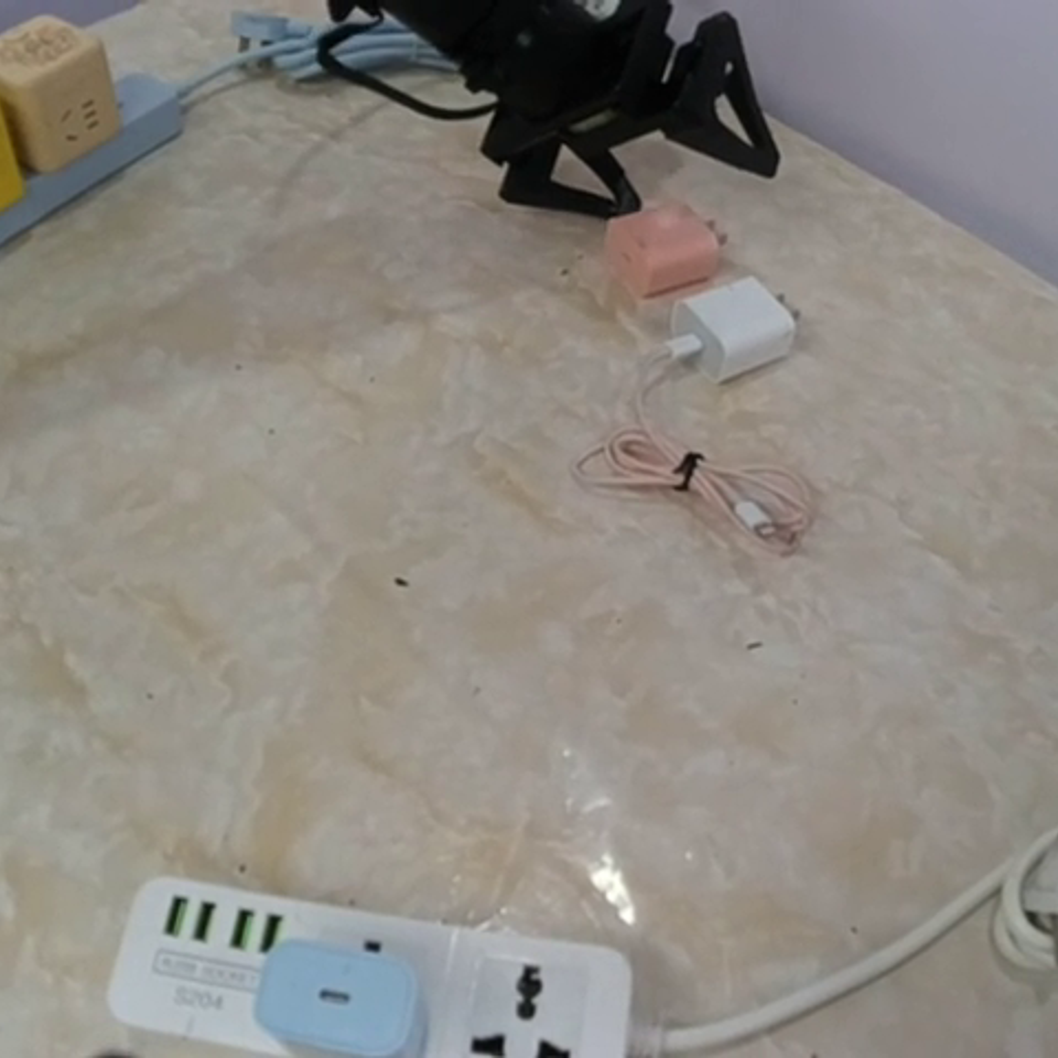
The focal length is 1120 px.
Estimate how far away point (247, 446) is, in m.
0.477
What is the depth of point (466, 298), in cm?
54.7
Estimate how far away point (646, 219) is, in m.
0.554
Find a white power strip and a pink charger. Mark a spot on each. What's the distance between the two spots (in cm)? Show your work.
White power strip: pixel (503, 997), depth ≈ 32.3 cm
Pink charger: pixel (664, 252), depth ≈ 54.8 cm
Offset across the image ≈ 28.3 cm
Depth offset = 54.8 − 32.3 = 22.5 cm
Straight-line distance = √(offset across the image² + depth offset²) = √(28.3² + 22.5²) = 36.2 cm
